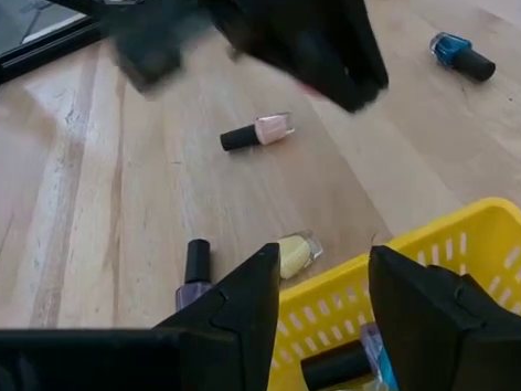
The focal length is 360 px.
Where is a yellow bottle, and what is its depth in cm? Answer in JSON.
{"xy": [297, 252], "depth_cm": 21.3}
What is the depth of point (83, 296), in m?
0.255
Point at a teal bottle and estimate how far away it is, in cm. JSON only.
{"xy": [460, 56], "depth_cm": 28.3}
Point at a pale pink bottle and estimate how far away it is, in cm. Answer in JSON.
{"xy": [258, 133], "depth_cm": 29.1}
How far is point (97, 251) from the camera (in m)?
0.279
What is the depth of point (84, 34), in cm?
56.4
